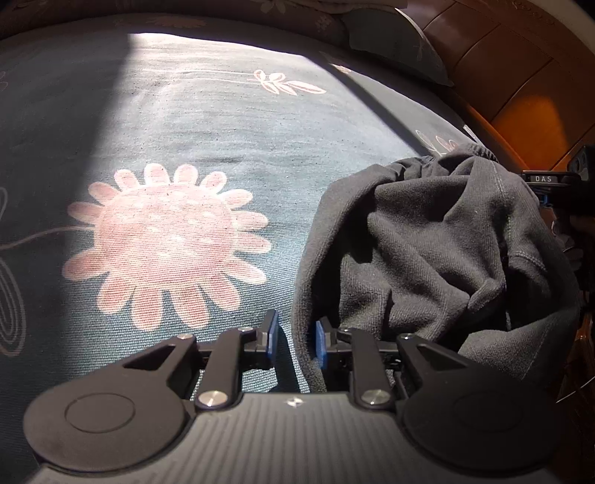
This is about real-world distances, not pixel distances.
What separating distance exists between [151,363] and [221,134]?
0.21 m

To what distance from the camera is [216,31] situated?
1.328ft

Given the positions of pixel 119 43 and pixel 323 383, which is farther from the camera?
pixel 119 43

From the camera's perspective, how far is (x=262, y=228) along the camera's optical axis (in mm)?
180

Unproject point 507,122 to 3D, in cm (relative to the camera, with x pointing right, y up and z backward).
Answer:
(60.8, 36.6, -54.8)

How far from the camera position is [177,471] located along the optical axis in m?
0.04

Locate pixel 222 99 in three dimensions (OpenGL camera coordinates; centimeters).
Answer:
(-7.7, 16.4, -26.1)

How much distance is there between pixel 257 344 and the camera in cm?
9.9

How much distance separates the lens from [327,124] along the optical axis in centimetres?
30.4

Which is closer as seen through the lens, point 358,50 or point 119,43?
point 119,43

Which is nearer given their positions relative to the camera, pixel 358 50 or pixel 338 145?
pixel 338 145

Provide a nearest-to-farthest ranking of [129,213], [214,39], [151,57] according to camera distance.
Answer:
[129,213] → [151,57] → [214,39]

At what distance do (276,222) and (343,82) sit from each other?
0.40 m

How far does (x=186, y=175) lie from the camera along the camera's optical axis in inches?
7.21

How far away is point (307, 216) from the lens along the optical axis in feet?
0.66

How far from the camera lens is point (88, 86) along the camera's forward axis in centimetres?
20.5

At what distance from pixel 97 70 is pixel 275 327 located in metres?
0.37

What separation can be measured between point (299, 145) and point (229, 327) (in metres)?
0.19

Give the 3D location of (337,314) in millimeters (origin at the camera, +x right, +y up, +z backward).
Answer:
(23, -34, -145)

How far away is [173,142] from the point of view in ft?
0.66

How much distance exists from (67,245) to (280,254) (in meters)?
0.13

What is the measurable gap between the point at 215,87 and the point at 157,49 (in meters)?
0.16

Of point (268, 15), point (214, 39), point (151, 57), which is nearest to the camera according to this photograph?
point (151, 57)
